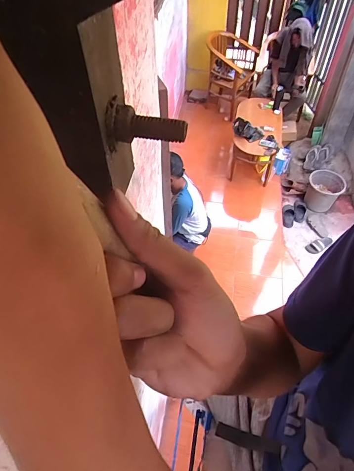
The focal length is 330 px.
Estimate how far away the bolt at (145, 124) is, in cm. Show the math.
Edges: (113, 122), (187, 130)
Actual size ≈ 4.0 cm
Apparent size = √((187 − 113)² + (130 − 122)²) = 74 px
Distance from the camera = focal length × actual size ÷ apparent size = 330 × 4.0 ÷ 74 = 17.8 cm
